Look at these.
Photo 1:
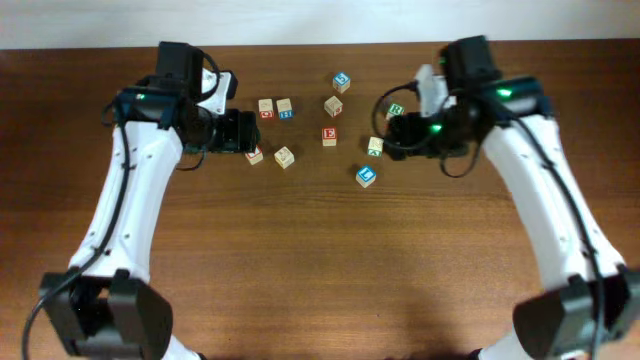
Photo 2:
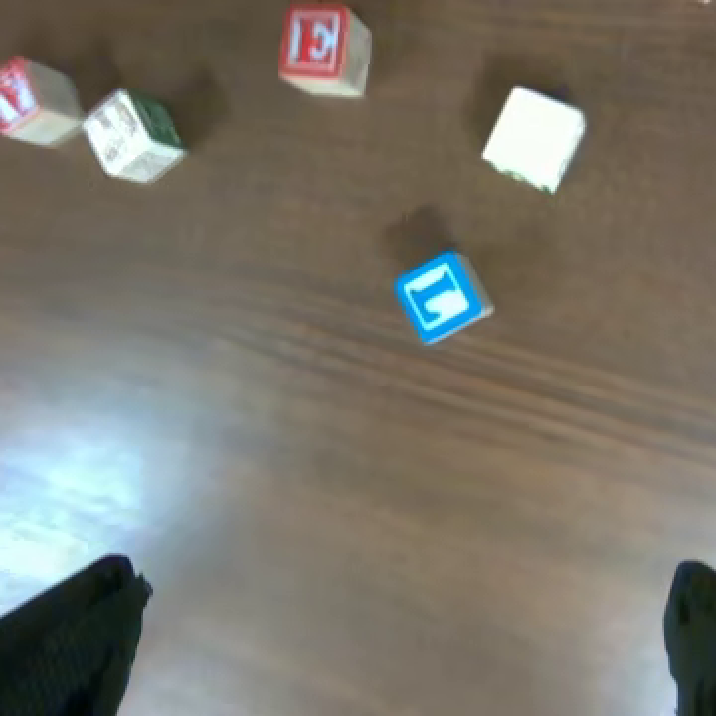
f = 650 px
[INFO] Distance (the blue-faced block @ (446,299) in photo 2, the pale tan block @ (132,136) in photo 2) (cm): 18
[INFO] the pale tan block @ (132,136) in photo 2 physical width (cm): 4
